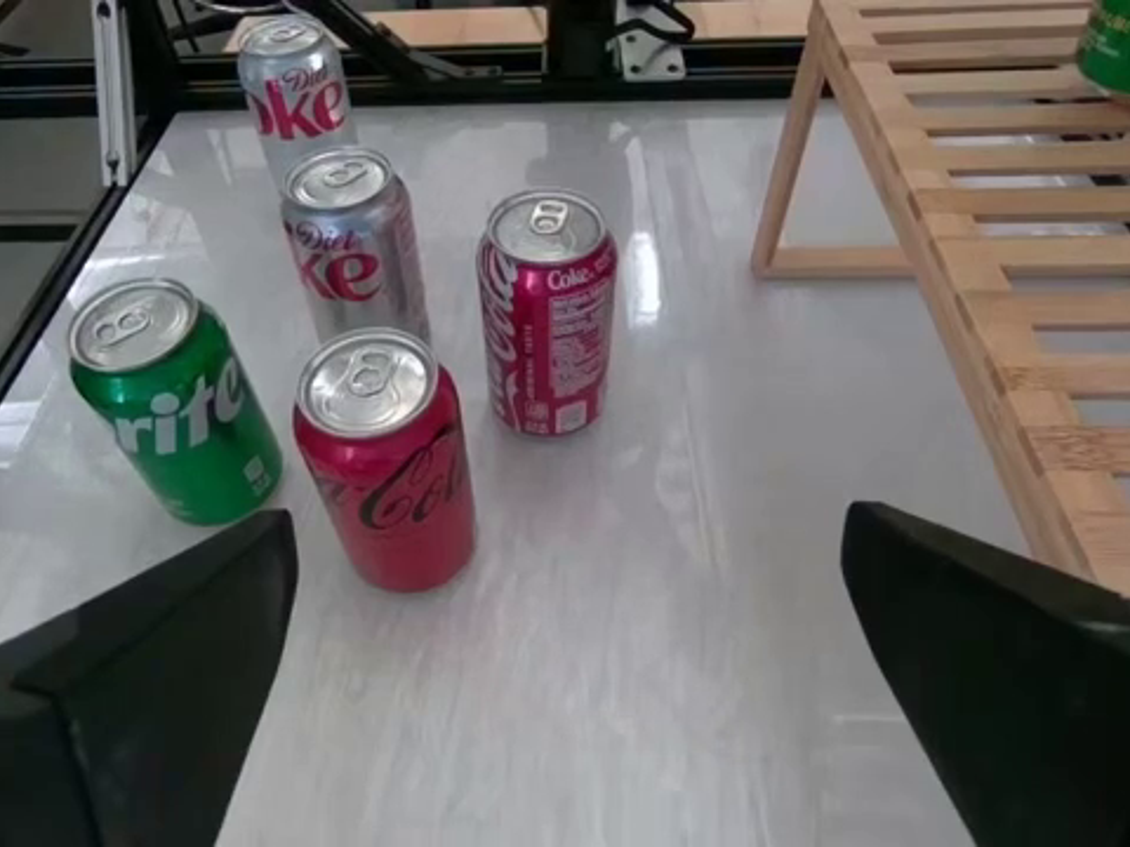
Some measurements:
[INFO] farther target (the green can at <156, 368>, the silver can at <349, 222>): silver can
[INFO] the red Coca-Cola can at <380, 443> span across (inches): 2.4
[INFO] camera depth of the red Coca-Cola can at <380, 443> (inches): 11.0
